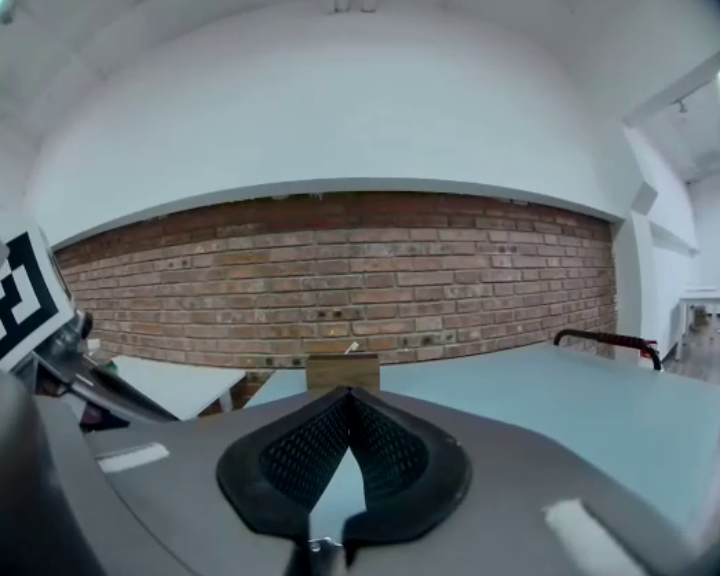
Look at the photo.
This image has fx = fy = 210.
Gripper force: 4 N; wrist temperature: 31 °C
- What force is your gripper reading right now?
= My gripper force reads 4 N.
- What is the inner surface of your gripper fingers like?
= It is covered in a grid of small bumps or holes.
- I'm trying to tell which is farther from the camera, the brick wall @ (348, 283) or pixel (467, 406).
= brick wall @ (348, 283)
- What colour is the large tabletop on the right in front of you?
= Pale blue
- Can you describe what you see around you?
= I'm looking over my black gripper fingers at a pale blue tabletop in a bright indoor space. Behind it is a wall with brick below and smooth white above, and a small brown block-like object sits just beyond my fingertips. A black-and-white marker is at the left, and another room is visible through an opening on the right.
